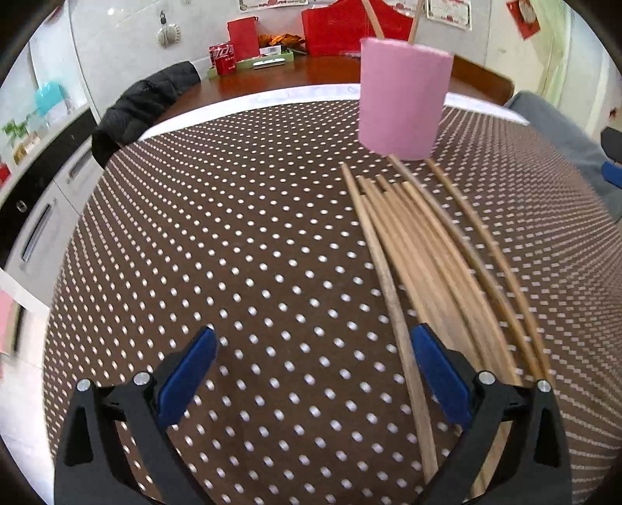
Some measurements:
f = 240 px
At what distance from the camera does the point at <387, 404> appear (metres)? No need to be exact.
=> about 0.10 metres
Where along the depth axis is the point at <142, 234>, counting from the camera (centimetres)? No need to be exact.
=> about 16 centimetres
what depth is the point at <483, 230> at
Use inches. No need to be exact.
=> about 6 inches
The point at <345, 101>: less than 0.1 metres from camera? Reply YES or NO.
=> NO
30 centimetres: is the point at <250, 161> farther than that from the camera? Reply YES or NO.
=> NO
